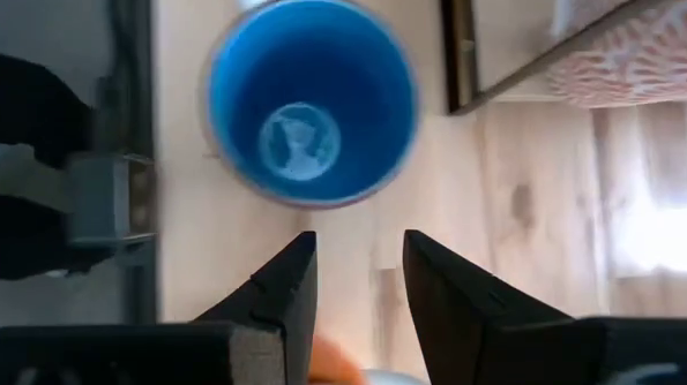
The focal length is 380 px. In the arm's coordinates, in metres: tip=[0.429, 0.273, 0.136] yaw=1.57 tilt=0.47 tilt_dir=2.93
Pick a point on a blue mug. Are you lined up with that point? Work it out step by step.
Blue mug: at (313, 114)
Going straight down, the gripper lands at: (323, 232)
Gap right in the image ≈ -0.008 m
Gap up in the image ≈ 0.077 m
Image right, in the arm's axes = (cos(yaw), sin(yaw)) = (cos(1.57), sin(1.57)) = (0.001, 1.000)
Image up, in the arm's axes = (-sin(yaw), cos(yaw)) = (-1.000, 0.001)
Move = gap right × image right + gap up × image up = -0.008 × (0.001, 1.000) + 0.077 × (-1.000, 0.001) = (-0.077, -0.008) m
Goal = tip + move = (0.429, 0.273) + (-0.077, -0.008) = (0.352, 0.265) m
Distance to move = √((-0.077)² + (-0.008)²) = 0.077 m
Lined up (within 0.02 m)? 0.077 ≥ 0.02, so no
